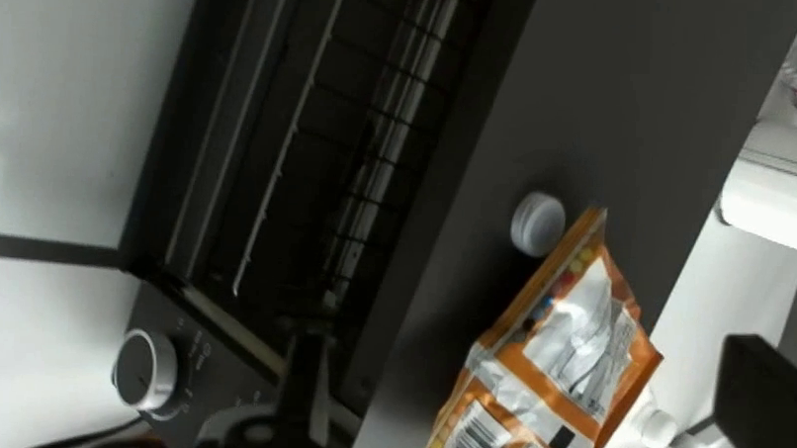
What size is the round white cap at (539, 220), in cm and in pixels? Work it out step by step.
True size: about 2.8 cm
Endpoints: (524, 253), (552, 196)
Apparent size = sqrt((552 - 524)^2 + (253 - 196)^2) = 64 px
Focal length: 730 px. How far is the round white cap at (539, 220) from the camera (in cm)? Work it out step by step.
Distance from the camera = focal length * true size / apparent size = 730 * 2.8 / 64 = 31.9 cm
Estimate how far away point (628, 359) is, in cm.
35.1
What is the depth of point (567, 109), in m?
0.310
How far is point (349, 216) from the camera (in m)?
0.420
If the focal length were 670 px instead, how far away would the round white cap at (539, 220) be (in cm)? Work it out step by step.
Distance from the camera = focal length * true size / apparent size = 670 * 2.8 / 64 = 29.3 cm
